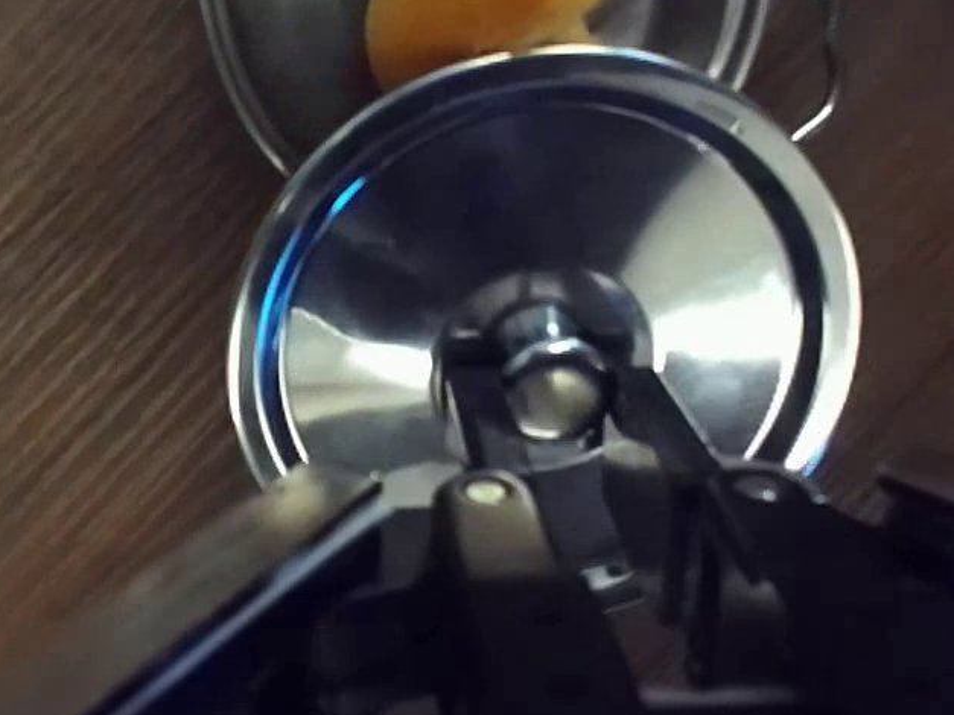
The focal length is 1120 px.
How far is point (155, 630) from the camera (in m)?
0.10
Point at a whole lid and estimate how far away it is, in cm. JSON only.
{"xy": [554, 162], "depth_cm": 16.9}
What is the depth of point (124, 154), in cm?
20.5
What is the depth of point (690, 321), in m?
0.18
